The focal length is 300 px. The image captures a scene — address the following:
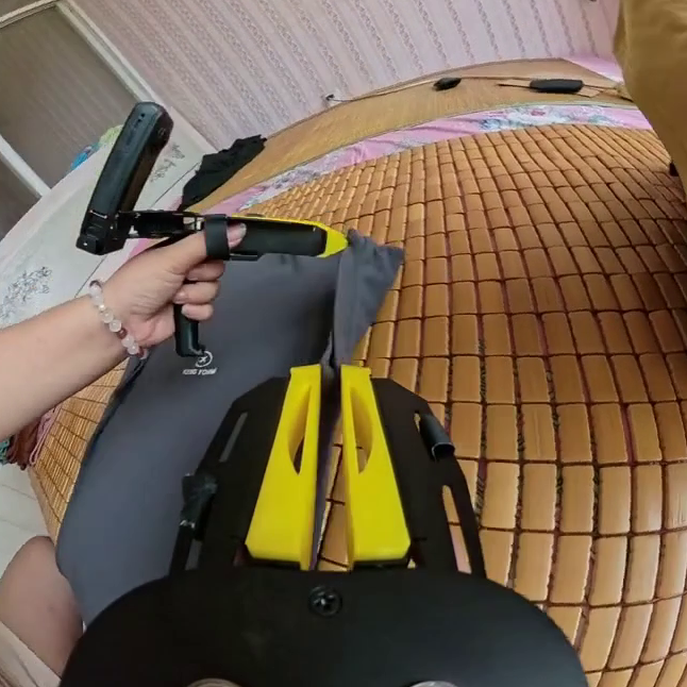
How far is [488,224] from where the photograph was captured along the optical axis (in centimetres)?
27.5

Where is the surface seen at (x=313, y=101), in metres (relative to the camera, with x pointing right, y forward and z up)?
(-0.133, 1.228, 1.224)

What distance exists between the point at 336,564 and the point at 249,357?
0.716 feet

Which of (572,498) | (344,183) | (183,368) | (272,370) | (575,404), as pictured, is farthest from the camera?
(344,183)

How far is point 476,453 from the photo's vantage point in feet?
0.524

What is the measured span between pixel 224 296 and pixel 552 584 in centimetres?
46.9

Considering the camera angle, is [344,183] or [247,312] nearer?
[247,312]

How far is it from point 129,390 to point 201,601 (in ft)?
1.551

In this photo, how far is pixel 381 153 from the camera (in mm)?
519

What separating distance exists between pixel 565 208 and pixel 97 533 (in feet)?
2.114

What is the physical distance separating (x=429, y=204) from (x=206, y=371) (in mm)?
333

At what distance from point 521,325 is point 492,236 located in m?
0.114

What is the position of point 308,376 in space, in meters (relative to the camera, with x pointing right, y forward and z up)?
(-0.013, 0.109, -0.012)

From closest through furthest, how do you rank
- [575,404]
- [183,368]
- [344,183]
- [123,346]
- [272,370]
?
[575,404] < [123,346] < [272,370] < [183,368] < [344,183]

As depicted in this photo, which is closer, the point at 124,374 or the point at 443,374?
the point at 443,374

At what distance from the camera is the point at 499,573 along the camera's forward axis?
11.4cm

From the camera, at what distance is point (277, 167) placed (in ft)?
2.635

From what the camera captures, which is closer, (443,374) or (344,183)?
(443,374)

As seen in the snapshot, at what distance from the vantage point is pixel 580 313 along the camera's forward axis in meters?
0.181

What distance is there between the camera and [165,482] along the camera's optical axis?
0.798 feet

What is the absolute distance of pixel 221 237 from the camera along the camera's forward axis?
19.3 cm

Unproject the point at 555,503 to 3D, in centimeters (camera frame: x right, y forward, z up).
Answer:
(11.7, 12.3, -8.3)

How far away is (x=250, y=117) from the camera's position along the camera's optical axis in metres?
1.324
